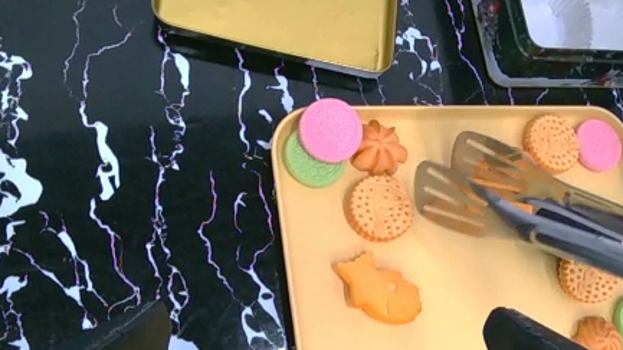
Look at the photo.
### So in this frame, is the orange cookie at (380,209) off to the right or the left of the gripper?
right

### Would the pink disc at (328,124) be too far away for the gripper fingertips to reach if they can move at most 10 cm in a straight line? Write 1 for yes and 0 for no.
1

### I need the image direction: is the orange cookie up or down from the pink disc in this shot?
down

